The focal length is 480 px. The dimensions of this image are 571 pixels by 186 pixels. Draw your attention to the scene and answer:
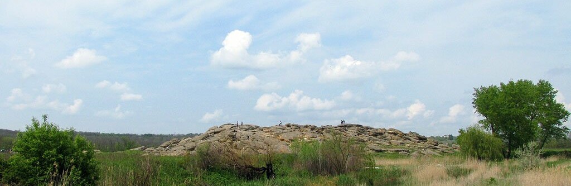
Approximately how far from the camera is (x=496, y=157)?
106 feet

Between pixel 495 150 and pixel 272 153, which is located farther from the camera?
pixel 495 150

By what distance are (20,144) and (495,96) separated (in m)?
38.9

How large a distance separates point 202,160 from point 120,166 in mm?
5750

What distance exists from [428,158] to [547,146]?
39.3 m

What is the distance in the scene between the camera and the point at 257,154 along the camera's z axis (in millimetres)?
26484

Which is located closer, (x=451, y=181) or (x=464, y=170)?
(x=451, y=181)

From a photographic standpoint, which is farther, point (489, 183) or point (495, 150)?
point (495, 150)

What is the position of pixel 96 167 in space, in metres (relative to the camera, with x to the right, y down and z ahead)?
(-6.30, 2.47, 15.98)

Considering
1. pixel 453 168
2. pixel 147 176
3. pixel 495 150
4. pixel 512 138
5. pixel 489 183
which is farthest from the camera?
pixel 512 138

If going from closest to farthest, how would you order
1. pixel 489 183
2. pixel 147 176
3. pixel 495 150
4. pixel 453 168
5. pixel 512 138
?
pixel 147 176, pixel 489 183, pixel 453 168, pixel 495 150, pixel 512 138

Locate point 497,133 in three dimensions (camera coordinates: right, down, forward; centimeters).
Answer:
(1809, 347, 4097)

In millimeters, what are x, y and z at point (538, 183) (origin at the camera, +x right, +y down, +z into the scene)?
(8414, 3006, 15984)

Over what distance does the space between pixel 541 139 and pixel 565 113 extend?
315cm

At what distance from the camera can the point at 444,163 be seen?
27391mm

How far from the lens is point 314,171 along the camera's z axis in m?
24.7

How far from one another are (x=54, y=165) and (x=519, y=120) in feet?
123

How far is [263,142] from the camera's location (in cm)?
3709

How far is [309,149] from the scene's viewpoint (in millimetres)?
25438

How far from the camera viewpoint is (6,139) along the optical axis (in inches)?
1396

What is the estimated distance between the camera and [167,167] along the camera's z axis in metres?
23.7

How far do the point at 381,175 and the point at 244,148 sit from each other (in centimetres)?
894

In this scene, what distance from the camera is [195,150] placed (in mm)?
28219
